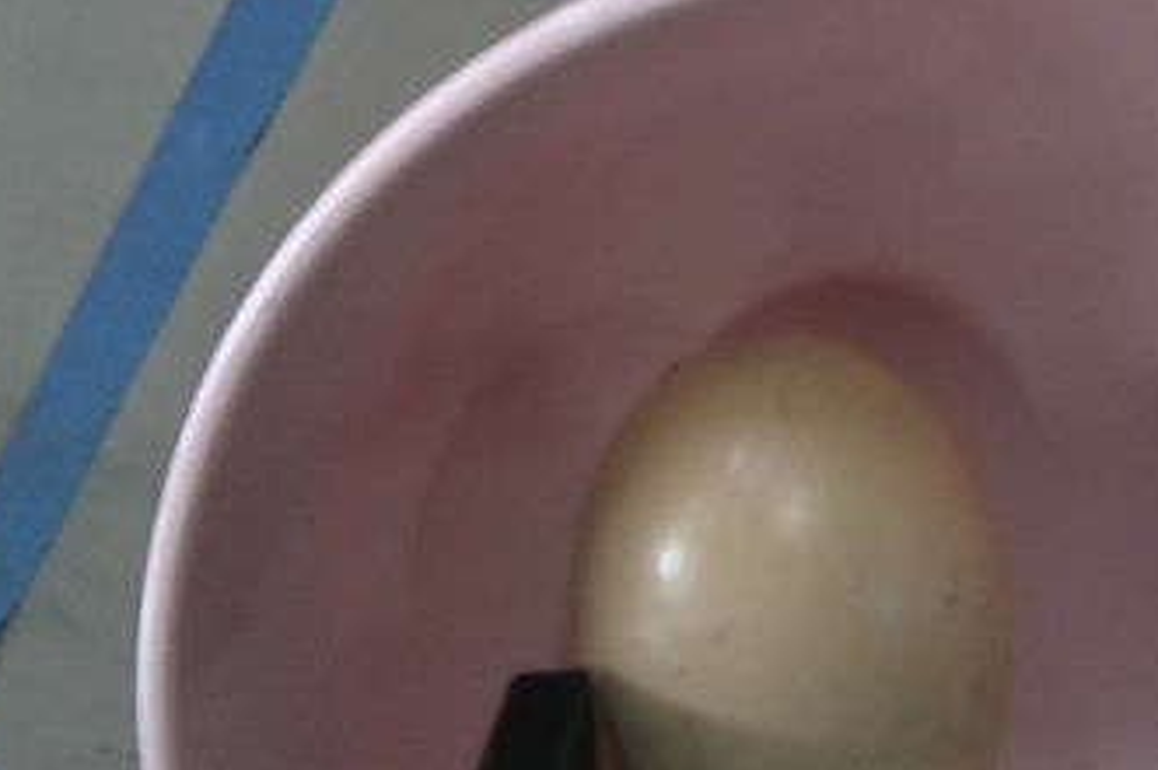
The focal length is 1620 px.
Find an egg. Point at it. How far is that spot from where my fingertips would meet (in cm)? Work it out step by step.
Where the fingertips would meet: pixel (925, 748), depth ≈ 16.0 cm
Egg: pixel (785, 579), depth ≈ 14.5 cm
Forward = object depth - fingertip depth = 14.5 - 16.0 = -1.5 cm
Right of the fingertips ≈ -1.4 cm
Down from the fingertips ≈ -2.1 cm
Total distance = √(forward² + right² + down²) = √((-1.5)² + (-1.4)² + (-2.1)²) = 2.9 cm
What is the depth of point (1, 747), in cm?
19.7
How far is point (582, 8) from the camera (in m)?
0.12
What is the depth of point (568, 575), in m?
0.17
